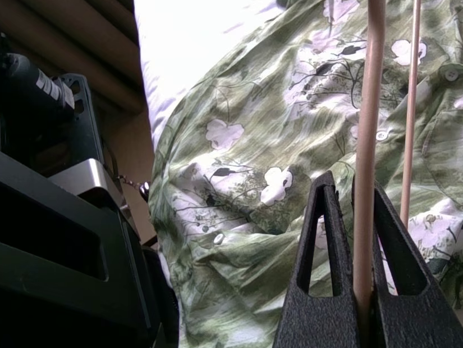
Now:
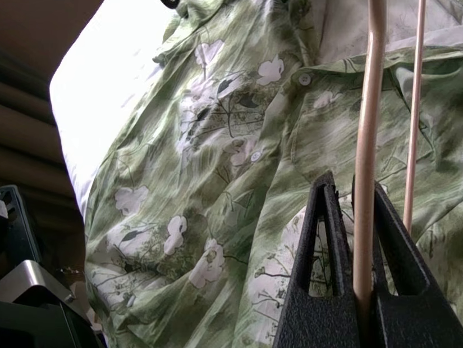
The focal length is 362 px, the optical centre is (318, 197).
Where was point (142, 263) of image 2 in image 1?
[234, 204]
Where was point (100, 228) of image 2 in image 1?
[186, 153]
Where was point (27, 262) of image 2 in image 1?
[91, 160]
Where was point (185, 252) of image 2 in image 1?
[284, 208]
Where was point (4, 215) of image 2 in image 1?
[71, 104]
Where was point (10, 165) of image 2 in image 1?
[51, 45]
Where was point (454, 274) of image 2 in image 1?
out of view
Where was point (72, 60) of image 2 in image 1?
out of view
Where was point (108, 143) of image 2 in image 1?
[203, 67]
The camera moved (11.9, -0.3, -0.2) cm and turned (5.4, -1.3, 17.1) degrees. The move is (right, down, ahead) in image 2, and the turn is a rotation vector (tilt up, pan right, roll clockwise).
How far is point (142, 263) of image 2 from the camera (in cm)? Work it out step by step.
In image 1: (234, 204)
Lens distortion: small
Corrected for the turn = (234, 204) rotated by (-5.4, 1.3, -17.1) degrees = (253, 261)
Disparity in x = 253 - 142 = 111 px
Pixels from centre = 253 - 318 = -65 px
Depth = (focal length × move right - pixels from centre × move ahead) / disparity = (362 × 11.9 - (-65) × (-0.2)) / 111 = (4307.8 - 13) / 111 = 4294.8 / 111 = 38.7 cm
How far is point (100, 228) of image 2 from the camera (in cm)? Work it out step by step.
In image 1: (186, 153)
Lens distortion: small
Corrected for the turn = (186, 153) rotated by (-5.4, 1.3, -17.1) degrees = (193, 226)
Disparity in x = 193 - 100 = 93 px
Pixels from centre = 193 - 318 = -125 px
Depth = (focal length × move right - pixels from centre × move ahead) / disparity = (362 × 11.9 - (-125) × (-0.2)) / 93 = (4307.8 - 25) / 93 = 4282.8 / 93 = 46.1 cm
